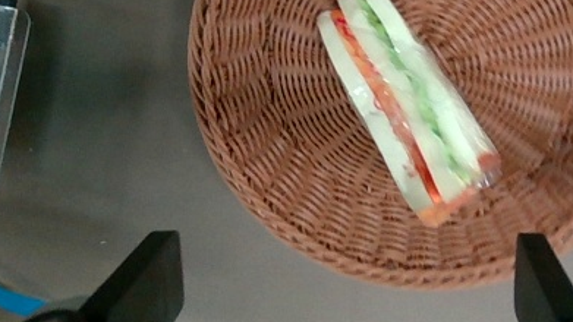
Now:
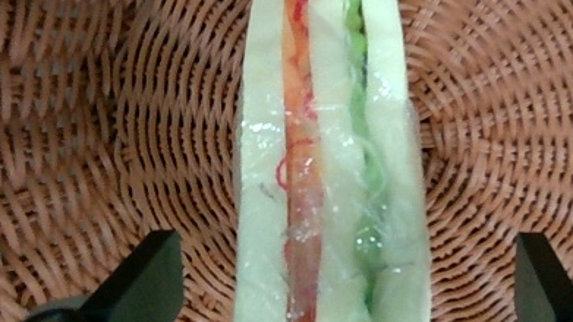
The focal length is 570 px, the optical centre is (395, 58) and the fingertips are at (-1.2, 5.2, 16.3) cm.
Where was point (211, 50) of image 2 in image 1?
[313, 35]
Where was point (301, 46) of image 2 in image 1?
[355, 45]
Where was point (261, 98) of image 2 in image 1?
[351, 78]
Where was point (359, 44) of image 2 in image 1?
[380, 29]
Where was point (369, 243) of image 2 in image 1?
[425, 110]
